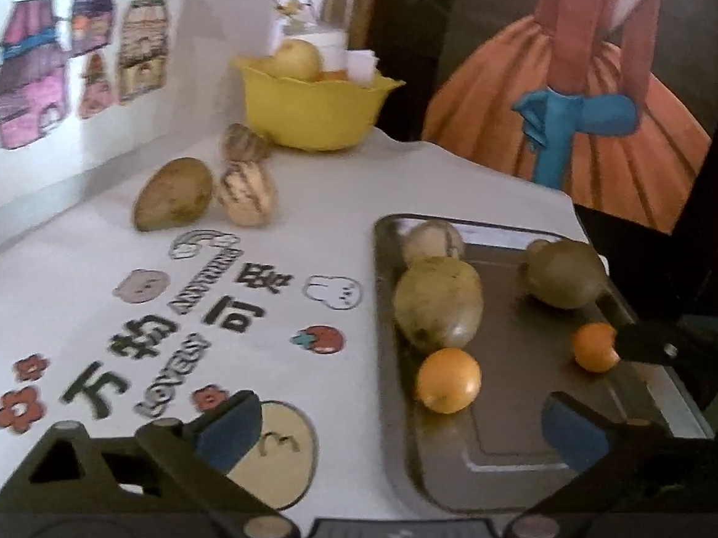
Prompt: Would the orange dress seen at [638, 176] have to move rightward in the image to sit directly above or below the yellow fruit seen at [447, 385]?
Response: No

Prompt: Is this statement true or false: the yellow fruit seen at [447, 385] is not to the right of the orange dress seen at [638, 176]?
Response: True

Prompt: If the yellow fruit seen at [447, 385] and the orange dress seen at [638, 176] were lined up directly in front of the lens without changing how far each is from it, which would stay fully visible, the yellow fruit seen at [447, 385] or the orange dress seen at [638, 176]?
Response: The yellow fruit

Prompt: If something struck the metal tray seen at [484, 460] on its right as seen in the photo, would the metal tray seen at [484, 460] move toward the edge or the middle of the frame?
Response: The middle

